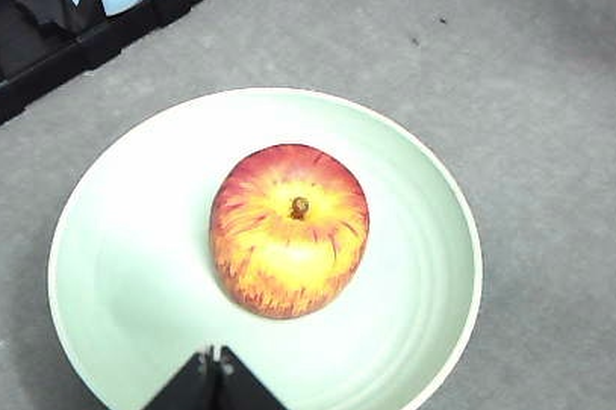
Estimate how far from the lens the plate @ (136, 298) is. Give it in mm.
~338 mm
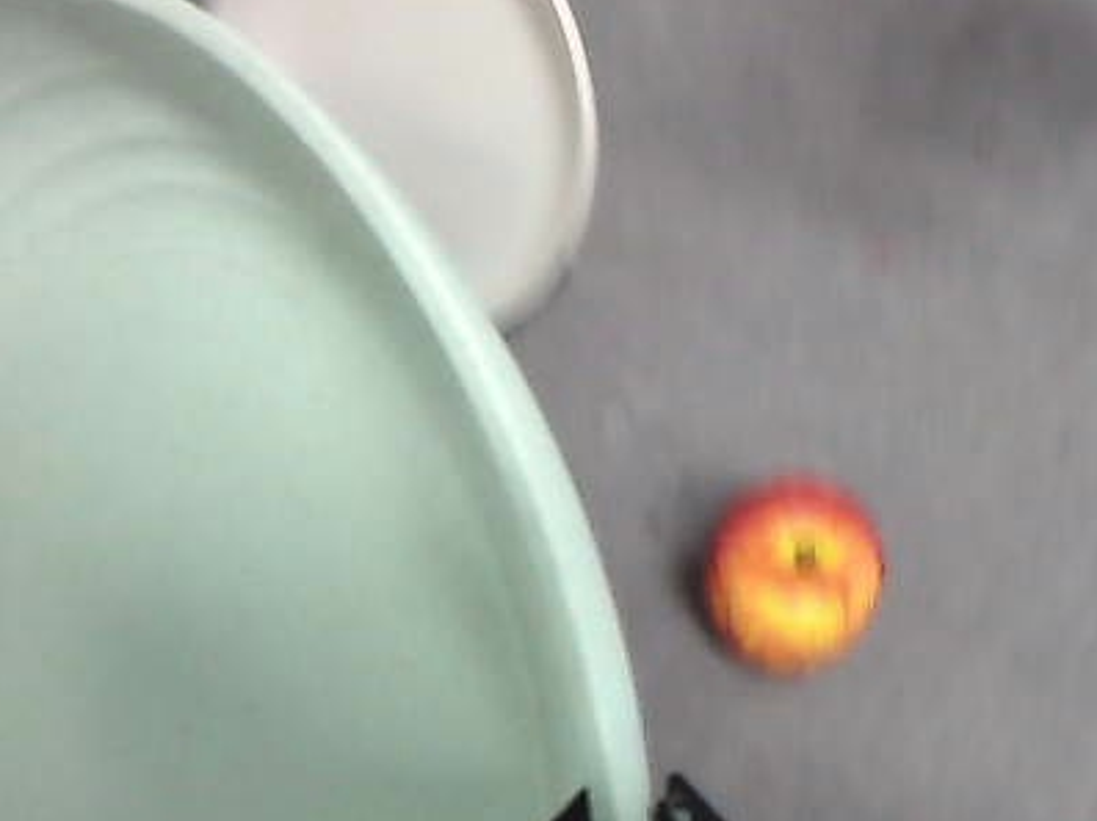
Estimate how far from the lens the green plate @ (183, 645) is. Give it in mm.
~178 mm
